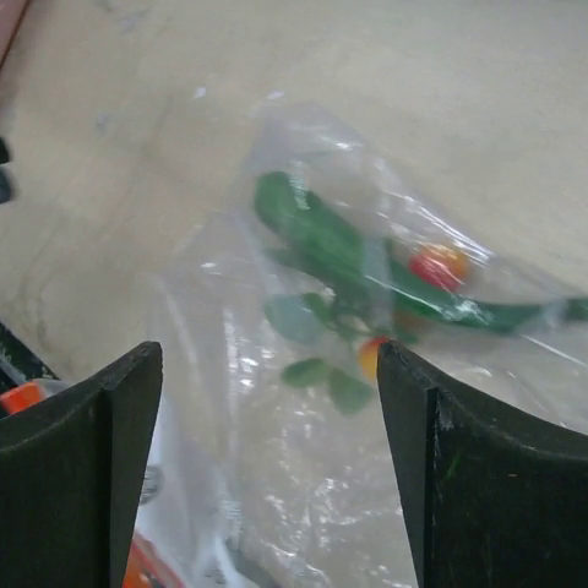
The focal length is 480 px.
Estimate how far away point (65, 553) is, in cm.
8.1
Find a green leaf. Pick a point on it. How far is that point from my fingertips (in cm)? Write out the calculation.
Where the fingertips would meet: at (269, 351), depth ≈ 15.0 cm
Green leaf: at (306, 373), depth ≈ 26.7 cm
Ahead = object depth - fingertip depth = 26.7 - 15.0 = 11.7 cm
Right of the fingertips ≈ 2.0 cm
Down from the fingertips ≈ 2.4 cm
Total distance = √(ahead² + right² + down²) = √(11.7² + 2.0² + 2.4²) = 12.1 cm
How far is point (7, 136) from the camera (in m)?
0.39
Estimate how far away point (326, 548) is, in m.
0.26
